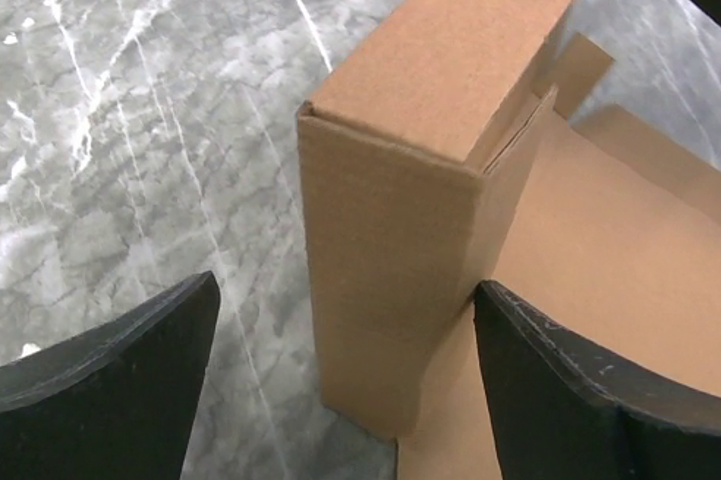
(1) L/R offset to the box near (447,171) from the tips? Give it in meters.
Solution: right by 0.019
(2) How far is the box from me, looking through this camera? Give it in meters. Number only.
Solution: 0.093
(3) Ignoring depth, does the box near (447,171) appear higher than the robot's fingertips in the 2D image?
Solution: yes
